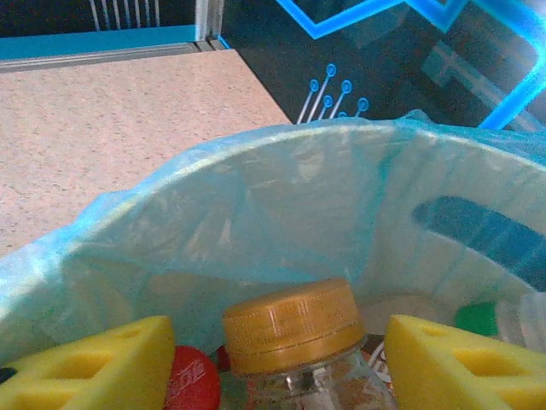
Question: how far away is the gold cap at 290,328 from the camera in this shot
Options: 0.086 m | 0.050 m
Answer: 0.086 m

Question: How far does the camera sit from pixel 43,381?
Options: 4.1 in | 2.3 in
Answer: 2.3 in

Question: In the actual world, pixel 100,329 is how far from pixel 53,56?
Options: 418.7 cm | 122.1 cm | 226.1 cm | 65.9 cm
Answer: 65.9 cm

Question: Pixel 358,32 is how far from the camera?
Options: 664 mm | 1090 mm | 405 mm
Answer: 405 mm

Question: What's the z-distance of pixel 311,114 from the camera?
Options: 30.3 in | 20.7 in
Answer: 20.7 in

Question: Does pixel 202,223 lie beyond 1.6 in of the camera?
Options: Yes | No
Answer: Yes

